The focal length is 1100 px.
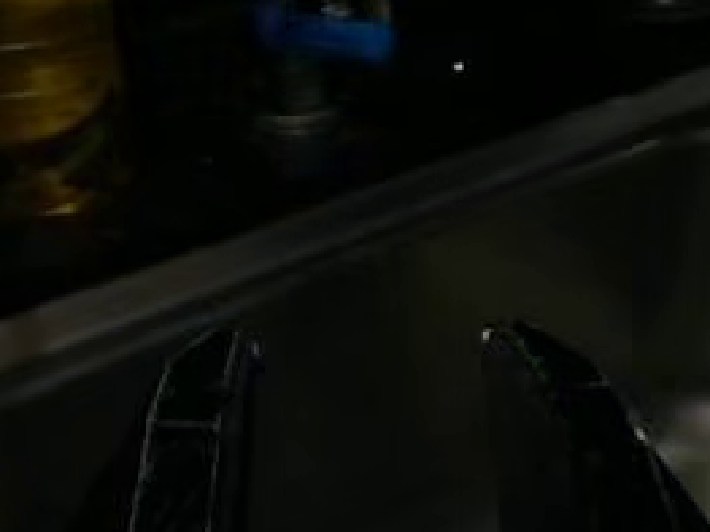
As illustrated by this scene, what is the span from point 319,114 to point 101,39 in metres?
0.107

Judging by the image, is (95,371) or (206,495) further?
(95,371)

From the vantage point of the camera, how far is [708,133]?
0.550m

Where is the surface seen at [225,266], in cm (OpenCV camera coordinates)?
(-5.4, -0.1, 45.3)

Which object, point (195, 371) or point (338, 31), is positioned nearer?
point (195, 371)

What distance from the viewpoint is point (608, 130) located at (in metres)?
0.542

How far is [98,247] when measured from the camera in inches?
17.30

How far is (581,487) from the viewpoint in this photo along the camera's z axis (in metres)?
0.084

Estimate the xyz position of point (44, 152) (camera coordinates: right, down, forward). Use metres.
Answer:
(-0.132, -0.048, 0.459)

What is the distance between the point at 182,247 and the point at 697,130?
26.6 cm

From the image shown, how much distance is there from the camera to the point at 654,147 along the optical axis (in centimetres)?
54.1

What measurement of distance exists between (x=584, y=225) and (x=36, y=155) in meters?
0.257

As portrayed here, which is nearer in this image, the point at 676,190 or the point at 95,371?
the point at 95,371

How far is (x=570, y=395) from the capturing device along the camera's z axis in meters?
0.093

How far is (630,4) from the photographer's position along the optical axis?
62.5 cm

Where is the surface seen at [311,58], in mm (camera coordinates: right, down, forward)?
(-20, -93, 489)

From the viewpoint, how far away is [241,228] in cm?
46.2

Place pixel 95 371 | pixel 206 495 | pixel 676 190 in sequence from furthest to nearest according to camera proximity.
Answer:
1. pixel 676 190
2. pixel 95 371
3. pixel 206 495

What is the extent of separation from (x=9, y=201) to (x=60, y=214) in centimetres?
2.2

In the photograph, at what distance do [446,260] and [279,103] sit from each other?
105 millimetres

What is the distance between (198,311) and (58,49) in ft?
0.401

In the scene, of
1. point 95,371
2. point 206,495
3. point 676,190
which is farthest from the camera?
point 676,190

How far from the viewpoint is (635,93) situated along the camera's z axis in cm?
55.2
